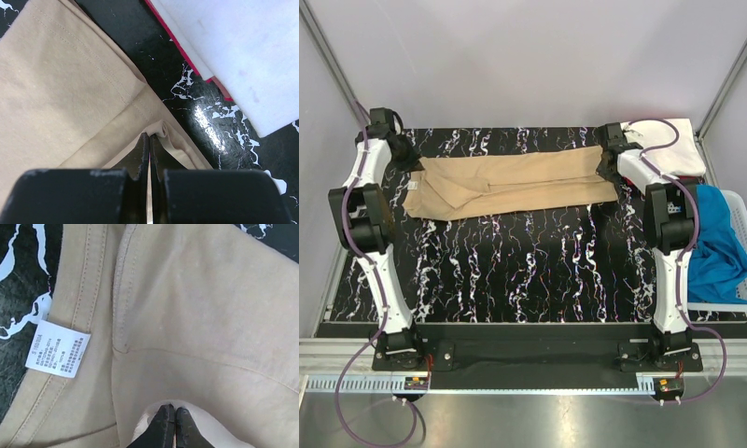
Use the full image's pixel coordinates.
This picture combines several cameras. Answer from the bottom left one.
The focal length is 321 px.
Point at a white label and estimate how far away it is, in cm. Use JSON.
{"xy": [57, 350], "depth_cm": 19.1}
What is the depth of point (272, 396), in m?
0.274
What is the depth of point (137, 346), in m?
0.211
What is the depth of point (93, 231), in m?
0.183
